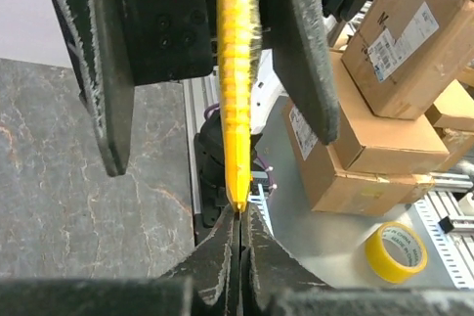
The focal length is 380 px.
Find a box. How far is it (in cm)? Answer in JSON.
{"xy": [431, 17], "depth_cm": 54.7}
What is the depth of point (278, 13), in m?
0.143
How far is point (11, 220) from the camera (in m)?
0.520
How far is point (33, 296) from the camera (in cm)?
3.3
